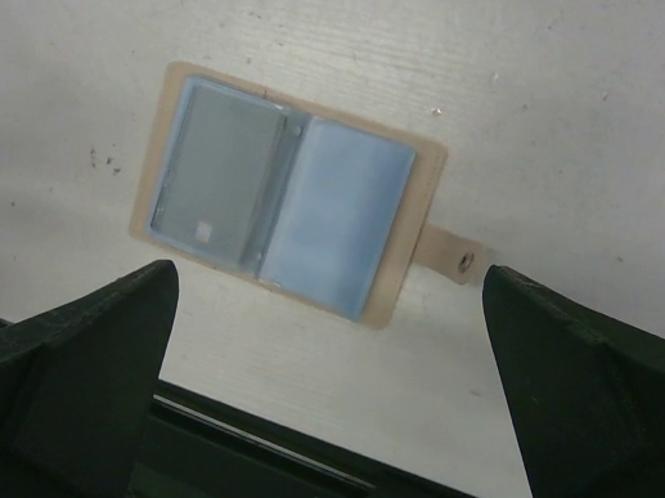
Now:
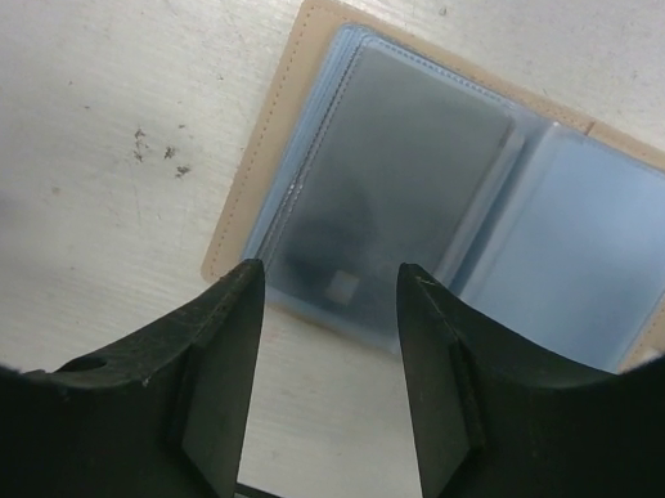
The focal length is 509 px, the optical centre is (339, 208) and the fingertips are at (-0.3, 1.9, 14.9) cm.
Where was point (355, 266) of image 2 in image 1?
[208, 218]
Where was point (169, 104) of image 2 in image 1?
[106, 133]
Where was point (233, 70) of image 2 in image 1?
[139, 109]
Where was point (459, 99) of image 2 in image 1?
[254, 109]
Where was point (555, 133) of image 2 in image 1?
[315, 123]
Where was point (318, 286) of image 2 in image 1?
[190, 232]
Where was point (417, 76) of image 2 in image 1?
[228, 100]
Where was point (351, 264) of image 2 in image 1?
[206, 217]
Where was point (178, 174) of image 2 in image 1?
[114, 173]
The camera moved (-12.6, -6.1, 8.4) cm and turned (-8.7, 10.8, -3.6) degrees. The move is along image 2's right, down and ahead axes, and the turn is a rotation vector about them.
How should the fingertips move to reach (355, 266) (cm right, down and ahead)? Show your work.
In image 1: (208, 218)
Lens distortion: small
Without the rotation = (208, 218) rotated by (8.7, -10.8, 3.6) degrees = (99, 126)
Parallax in x = 99 - 355 = -256 px
Pixels from centre = 99 - 339 = -240 px
Depth = (focal length * move right - pixels from centre * move ahead) / parallax = (509 * (-12.6) - (-240) * 8.4) / (-256) = (-6413.4 - (-2016)) / (-256) = -4397.4 / (-256) = 17.2 cm
Right of the camera = (x - centre x) * depth / focal length = (355 - 339) * 17.2 / 509 = 0.5 cm
Down from the camera = (y - centre y) * depth / focal length = (266 - 208) * 17.2 / 509 = 2.0 cm
From the fingertips = (right, down, depth) - fingertips = (0.5, 2.0, 17.2) - (-0.3, 1.9, 14.9) = (0.8, 0.1, 2.3) cm
Between the fingers? maybe
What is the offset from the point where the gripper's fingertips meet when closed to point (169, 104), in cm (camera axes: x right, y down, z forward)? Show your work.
In image 1: (106, 133)
Lens distortion: small
Without the rotation = (106, 133) rotated by (8.7, -10.8, 3.6) degrees = (-27, 17)
Parallax in x = -27 - 169 = -196 px
Pixels from centre = -27 - 339 = -366 px
Depth = (focal length * move right - pixels from centre * move ahead) / parallax = (509 * (-12.6) - (-366) * 8.4) / (-196) = (-6413.4 - (-3074.4)) / (-196) = -3339 / (-196) = 17.0 cm
Right of the camera = (x - centre x) * depth / focal length = (169 - 339) * 17.0 / 509 = -5.7 cm
Down from the camera = (y - centre y) * depth / focal length = (104 - 208) * 17.0 / 509 = -3.5 cm
From the fingertips = (right, down, depth) - fingertips = (-5.7, -3.5, 17.0) - (-0.3, 1.9, 14.9) = (-5.4, -5.4, 2.1) cm
Between the fingers? no
